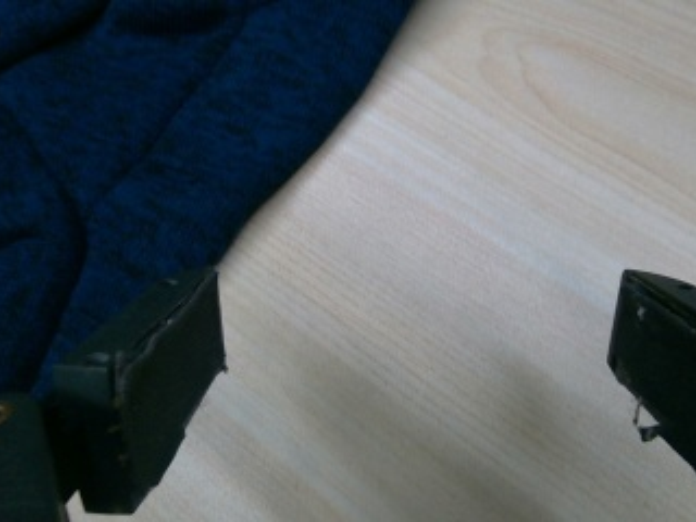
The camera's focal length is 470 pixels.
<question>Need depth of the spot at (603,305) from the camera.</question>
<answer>About 12.6 centimetres.</answer>
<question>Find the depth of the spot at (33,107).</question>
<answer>About 15.5 centimetres.</answer>
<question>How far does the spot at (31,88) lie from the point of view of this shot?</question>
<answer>About 15.9 centimetres.</answer>
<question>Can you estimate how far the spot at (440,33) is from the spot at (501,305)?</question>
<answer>About 10.1 centimetres.</answer>
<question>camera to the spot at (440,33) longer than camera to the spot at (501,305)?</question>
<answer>Yep.</answer>
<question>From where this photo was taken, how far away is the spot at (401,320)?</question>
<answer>About 13.0 centimetres.</answer>
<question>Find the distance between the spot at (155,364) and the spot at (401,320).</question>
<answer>About 7.3 centimetres.</answer>
